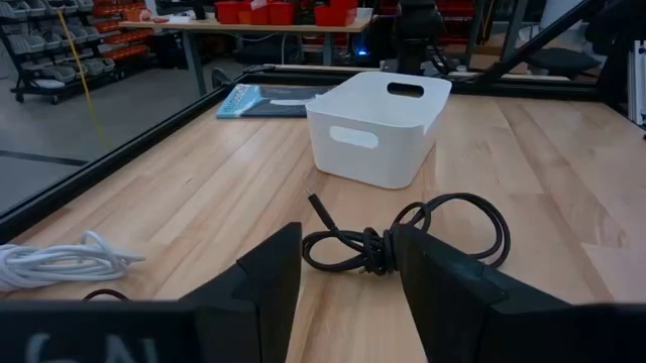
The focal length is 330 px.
est. distance the point at (350, 171) to the white tray near (379, 127) - 7.2 centimetres
camera depth of the point at (220, 233) - 31.9 centimetres
the point at (583, 255) camera range - 28.9 centimetres
camera range to the white tray near (379, 127) - 35.4 centimetres
